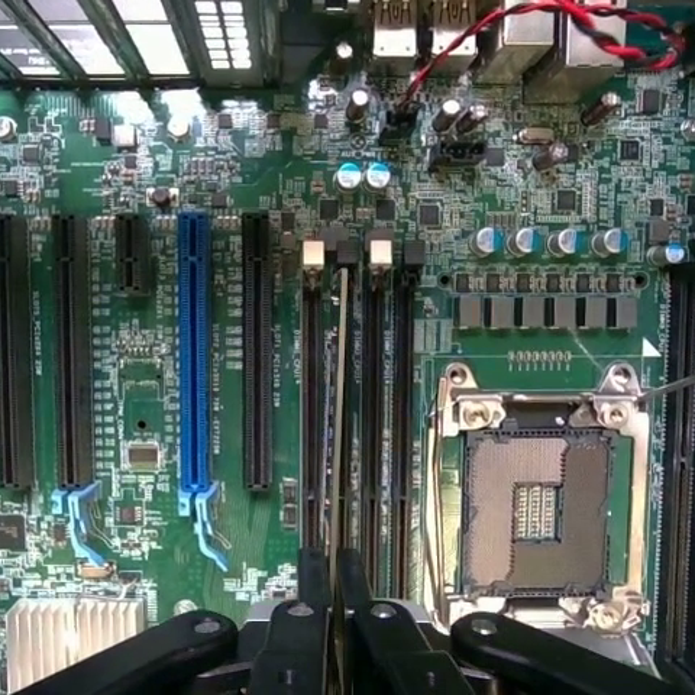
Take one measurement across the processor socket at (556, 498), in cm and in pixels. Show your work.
Real size ≈ 7.9 cm
Endpoints: (425, 497), (648, 499)
Apparent size = √((648 − 425)² + (499 − 497)²) = 223 px
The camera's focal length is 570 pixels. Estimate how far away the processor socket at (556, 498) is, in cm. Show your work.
Distance = focal length × real size / apparent size = 570 × 7.9 / 223 = 20.2 cm
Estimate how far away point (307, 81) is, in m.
0.190
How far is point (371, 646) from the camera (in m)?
0.089
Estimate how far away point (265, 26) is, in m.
0.154
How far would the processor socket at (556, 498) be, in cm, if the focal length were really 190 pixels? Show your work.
Distance = focal length × real size / apparent size = 190 × 7.9 / 223 = 6.7 cm
